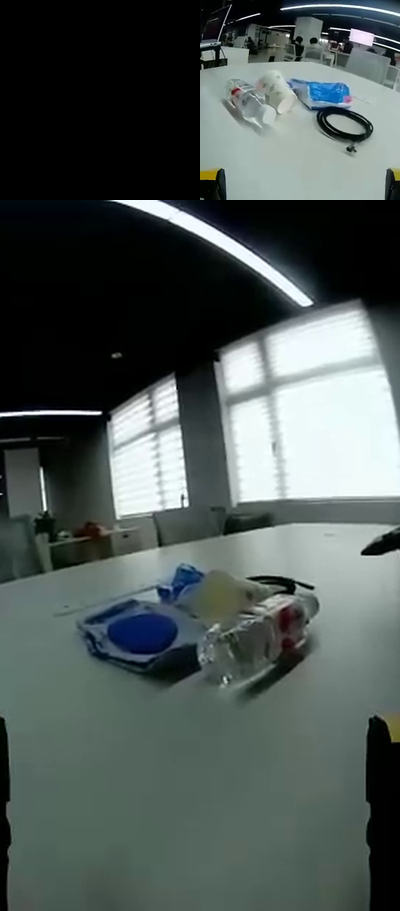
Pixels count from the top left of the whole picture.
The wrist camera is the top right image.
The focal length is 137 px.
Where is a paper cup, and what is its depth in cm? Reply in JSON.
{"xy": [277, 91], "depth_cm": 27.7}
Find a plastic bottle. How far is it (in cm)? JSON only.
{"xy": [246, 102], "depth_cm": 25.0}
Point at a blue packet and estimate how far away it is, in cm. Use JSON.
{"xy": [324, 93], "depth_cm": 36.2}
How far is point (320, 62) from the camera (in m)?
3.132
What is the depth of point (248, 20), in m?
4.325
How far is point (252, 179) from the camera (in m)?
0.158
